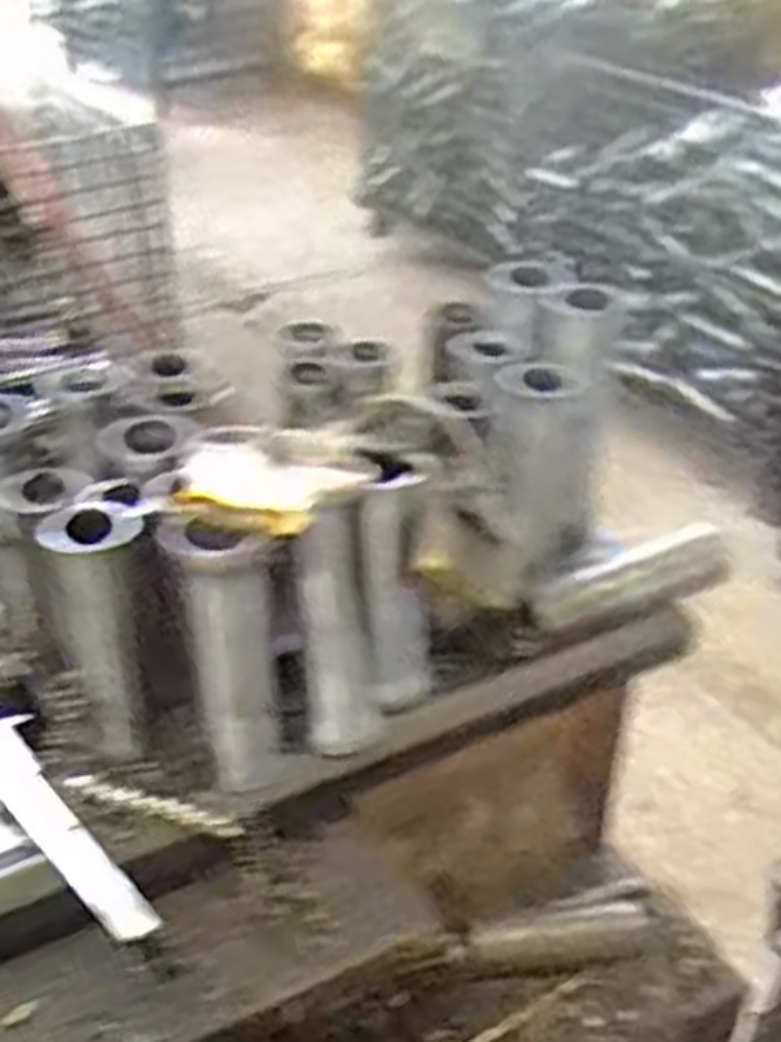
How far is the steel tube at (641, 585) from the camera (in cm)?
93.5
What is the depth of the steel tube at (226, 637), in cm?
76.9
